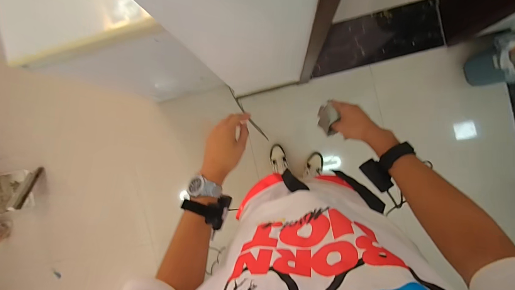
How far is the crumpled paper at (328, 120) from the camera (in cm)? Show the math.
Endpoints: (328, 100), (328, 136)
Real span ≈ 9.1 cm
Apparent span = 136 − 100 = 36 px
Focal length ≈ 240 px
Depth = focal length × real span ÷ apparent span = 240 × 9.1 ÷ 36 = 60.7 cm
